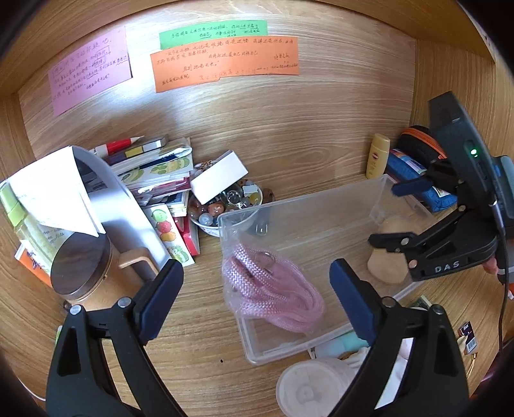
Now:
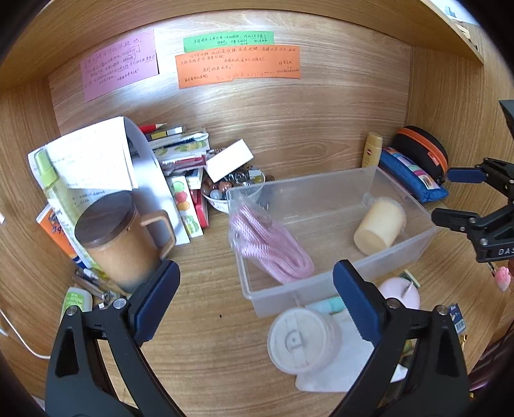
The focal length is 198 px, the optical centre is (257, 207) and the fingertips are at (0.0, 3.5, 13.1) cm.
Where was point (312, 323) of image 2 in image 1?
[326, 378]
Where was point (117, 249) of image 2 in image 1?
[97, 300]
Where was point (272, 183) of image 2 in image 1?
[270, 205]
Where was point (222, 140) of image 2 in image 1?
[211, 151]
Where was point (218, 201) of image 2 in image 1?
[209, 227]
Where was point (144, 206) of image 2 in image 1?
[122, 241]
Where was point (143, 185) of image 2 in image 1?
[117, 218]
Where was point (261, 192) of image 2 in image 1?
[257, 214]
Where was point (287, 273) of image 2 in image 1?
[294, 320]
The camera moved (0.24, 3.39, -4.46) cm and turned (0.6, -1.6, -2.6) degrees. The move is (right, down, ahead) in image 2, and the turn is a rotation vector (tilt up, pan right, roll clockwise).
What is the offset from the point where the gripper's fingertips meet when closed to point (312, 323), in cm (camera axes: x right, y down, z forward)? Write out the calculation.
Match in image 1: (326, 378)
Lens distortion: too large to triangulate
Estimated depth ≈ 14.0 cm
Right of the camera ≈ 4.6 cm
Down from the camera ≈ 9.7 cm
From the fingertips = (right, down, depth) − fingertips = (4.6, 9.7, 14.0) − (0.0, 3.5, 13.1) = (4.6, 6.2, 0.9) cm
Between the fingers? no
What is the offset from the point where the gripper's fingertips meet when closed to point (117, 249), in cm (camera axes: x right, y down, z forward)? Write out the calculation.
Match in image 1: (97, 300)
Lens distortion: too large to triangulate
Estimated depth ≈ 16.8 cm
Right of the camera ≈ -14.8 cm
Down from the camera ≈ 4.4 cm
From the fingertips = (right, down, depth) − fingertips = (-14.8, 4.4, 16.8) − (0.0, 3.5, 13.1) = (-14.8, 0.9, 3.7) cm
Between the fingers? no
